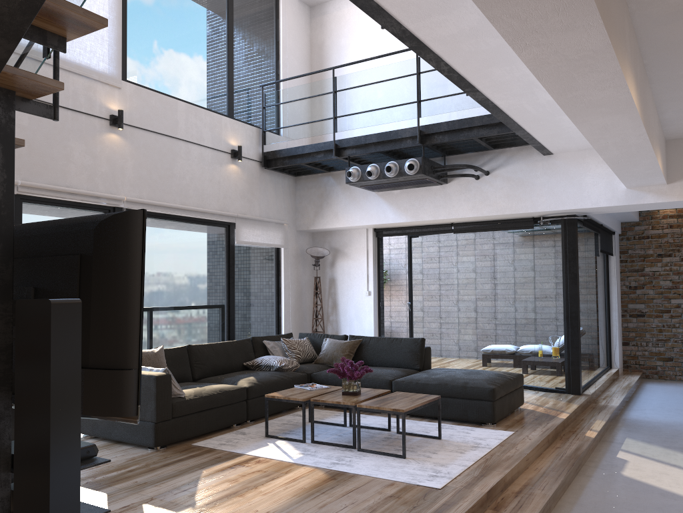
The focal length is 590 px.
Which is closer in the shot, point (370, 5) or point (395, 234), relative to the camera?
point (370, 5)

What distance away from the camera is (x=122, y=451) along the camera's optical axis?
4.53 m

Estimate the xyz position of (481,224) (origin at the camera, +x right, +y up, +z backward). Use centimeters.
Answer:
(173, 50, -730)

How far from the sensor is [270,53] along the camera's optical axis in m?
7.95

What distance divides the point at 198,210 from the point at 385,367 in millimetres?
2709

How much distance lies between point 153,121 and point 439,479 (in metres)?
4.52

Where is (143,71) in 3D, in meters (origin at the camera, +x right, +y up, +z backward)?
(-2.05, 2.01, -6.12)

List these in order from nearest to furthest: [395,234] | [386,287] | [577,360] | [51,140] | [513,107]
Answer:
[513,107] → [51,140] → [577,360] → [395,234] → [386,287]

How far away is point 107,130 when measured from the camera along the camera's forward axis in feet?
18.5

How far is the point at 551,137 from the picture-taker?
225 inches

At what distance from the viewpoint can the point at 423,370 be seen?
6400 mm

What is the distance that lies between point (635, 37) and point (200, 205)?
4.68 meters

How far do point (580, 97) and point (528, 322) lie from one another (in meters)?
4.49

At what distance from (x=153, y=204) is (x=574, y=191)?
4413 millimetres

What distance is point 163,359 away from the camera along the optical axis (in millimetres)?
5324

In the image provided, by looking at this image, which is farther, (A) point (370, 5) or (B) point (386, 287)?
(B) point (386, 287)

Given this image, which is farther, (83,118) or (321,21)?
(321,21)

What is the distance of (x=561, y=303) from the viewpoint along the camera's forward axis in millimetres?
6891

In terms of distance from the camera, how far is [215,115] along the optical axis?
6923 mm

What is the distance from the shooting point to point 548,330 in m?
7.01

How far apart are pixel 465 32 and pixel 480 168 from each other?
11.0 feet

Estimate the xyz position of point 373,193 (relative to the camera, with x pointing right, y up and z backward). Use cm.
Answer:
(41, 92, -758)

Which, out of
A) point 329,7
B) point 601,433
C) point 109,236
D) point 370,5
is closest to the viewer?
point 109,236
